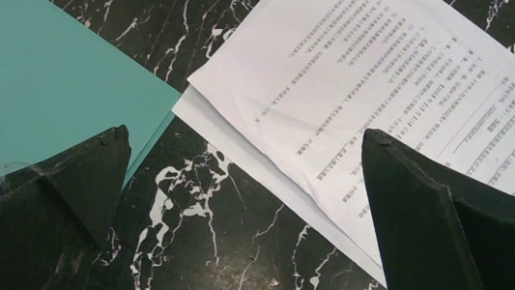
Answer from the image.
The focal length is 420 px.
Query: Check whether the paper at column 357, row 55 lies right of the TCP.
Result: Yes
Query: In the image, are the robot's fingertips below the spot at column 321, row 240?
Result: No.
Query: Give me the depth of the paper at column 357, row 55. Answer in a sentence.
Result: From the viewpoint of this photo, the paper at column 357, row 55 is 368 mm away.
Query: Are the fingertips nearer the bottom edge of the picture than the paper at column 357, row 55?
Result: Yes.
